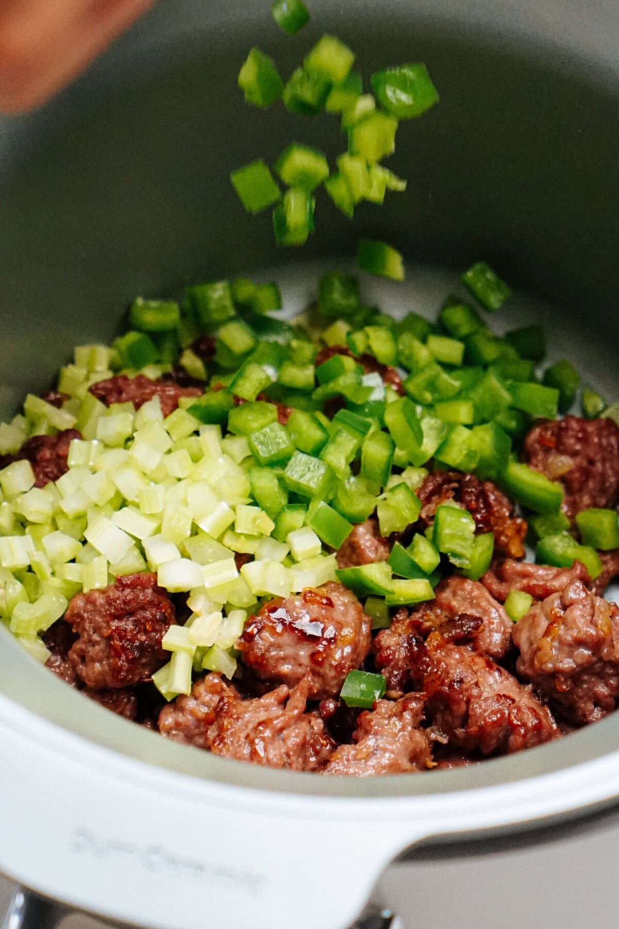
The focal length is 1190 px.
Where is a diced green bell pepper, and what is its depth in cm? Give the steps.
Location: (404, 90)
Edge pixels: (371, 82), (438, 98)
Size in pixels = sqrt((438 - 371)**2 + (98 - 82)**2) = 69 px
True size ~ 1.8 cm
Depth = focal length * true size / size in pixels = 1190 * 1.8 / 69 = 31.0 cm
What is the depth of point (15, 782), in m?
0.24
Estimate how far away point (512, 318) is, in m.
0.39
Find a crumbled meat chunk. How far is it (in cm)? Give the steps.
Location: (250, 726)
Edge pixels: (164, 709), (332, 742)
Size in pixels = sqrt((332 - 164)**2 + (742 - 709)**2) = 171 px
True size ~ 4.2 cm
Depth = focal length * true size / size in pixels = 1190 * 4.2 / 171 = 29.2 cm
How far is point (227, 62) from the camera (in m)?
0.34
